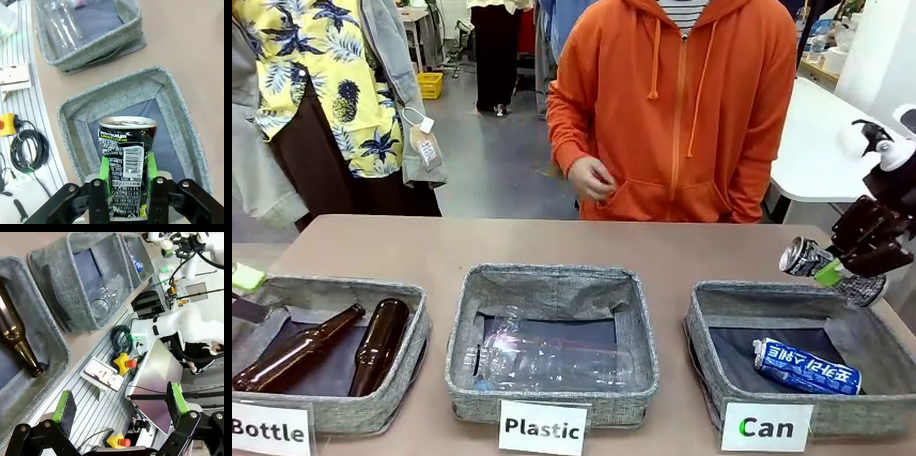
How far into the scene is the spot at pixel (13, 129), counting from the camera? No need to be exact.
52 cm
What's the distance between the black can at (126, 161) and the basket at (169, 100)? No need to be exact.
25 cm
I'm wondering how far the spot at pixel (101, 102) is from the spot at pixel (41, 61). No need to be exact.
22 cm
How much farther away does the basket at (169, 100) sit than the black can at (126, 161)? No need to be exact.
21 cm
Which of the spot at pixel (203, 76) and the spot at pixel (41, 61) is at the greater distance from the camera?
the spot at pixel (41, 61)
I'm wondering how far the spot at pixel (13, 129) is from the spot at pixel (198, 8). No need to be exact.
71 cm
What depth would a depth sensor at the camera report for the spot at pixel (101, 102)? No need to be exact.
36 cm
